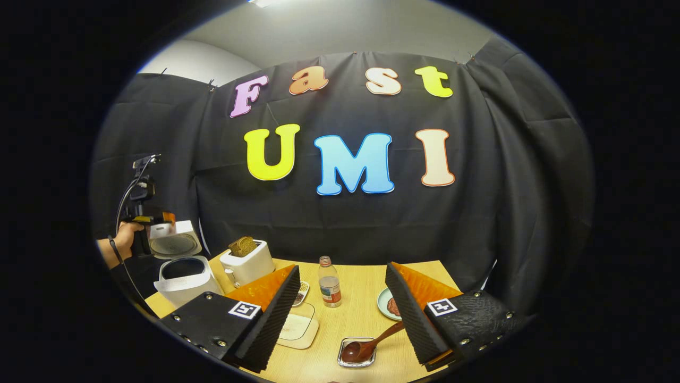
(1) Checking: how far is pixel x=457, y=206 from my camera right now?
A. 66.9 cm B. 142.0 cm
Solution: A
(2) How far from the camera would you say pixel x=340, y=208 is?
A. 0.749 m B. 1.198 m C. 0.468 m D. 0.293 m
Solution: A
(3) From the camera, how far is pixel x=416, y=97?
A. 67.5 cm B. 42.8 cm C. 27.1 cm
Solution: A
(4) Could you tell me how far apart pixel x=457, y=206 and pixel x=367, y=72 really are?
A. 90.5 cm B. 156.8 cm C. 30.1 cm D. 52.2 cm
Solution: A
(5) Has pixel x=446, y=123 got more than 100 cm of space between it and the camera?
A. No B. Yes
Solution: A
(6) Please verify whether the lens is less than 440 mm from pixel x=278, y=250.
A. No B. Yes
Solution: A
